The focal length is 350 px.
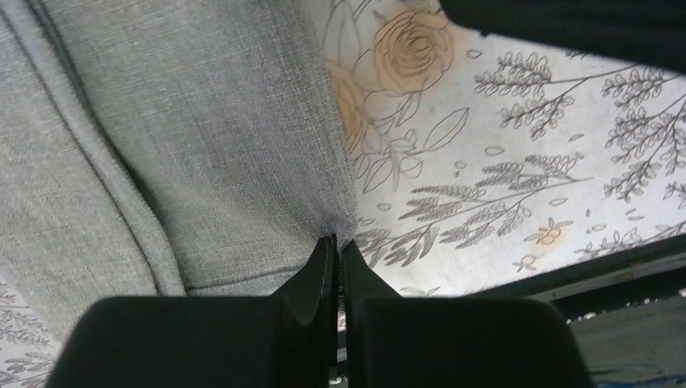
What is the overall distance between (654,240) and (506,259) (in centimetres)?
6.1

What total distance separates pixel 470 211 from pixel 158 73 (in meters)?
0.129

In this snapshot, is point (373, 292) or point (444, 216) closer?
point (373, 292)

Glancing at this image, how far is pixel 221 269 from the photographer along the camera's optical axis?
160mm

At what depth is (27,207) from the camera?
5.38 inches

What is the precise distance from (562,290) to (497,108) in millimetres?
99

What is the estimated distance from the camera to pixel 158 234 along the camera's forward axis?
145mm

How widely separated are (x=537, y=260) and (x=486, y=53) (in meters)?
0.095

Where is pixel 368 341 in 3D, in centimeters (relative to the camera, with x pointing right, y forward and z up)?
(0.2, 3.4, -1.4)

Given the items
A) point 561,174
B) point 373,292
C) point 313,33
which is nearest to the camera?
point 373,292

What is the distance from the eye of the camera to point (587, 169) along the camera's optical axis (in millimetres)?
133

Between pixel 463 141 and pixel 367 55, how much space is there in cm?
4.8

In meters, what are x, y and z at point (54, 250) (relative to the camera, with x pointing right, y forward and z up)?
(-0.122, 0.145, -0.022)

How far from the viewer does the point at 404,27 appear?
0.113 metres

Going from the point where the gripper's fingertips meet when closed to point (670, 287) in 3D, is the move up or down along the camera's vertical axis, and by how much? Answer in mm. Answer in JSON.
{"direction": "down", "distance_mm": 23}

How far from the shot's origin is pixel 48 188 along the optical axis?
134 mm

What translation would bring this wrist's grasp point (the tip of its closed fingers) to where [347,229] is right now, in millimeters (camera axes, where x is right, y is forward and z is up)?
(3, 0, 5)

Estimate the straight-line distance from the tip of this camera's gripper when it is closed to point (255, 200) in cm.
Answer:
3.9

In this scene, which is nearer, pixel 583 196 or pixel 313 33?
pixel 313 33

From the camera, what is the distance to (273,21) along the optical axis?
0.358 feet

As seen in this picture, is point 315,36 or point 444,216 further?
point 444,216

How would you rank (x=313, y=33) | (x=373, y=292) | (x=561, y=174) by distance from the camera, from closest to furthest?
1. (x=373, y=292)
2. (x=313, y=33)
3. (x=561, y=174)

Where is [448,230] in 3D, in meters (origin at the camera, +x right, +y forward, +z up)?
(0.045, 0.150, -0.014)

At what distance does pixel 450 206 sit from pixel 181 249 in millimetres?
118

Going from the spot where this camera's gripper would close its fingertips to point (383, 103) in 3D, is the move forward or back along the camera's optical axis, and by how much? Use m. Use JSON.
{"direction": "back", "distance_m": 0.024}

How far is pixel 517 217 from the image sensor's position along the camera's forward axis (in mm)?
145

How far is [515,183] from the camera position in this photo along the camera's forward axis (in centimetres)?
13.8
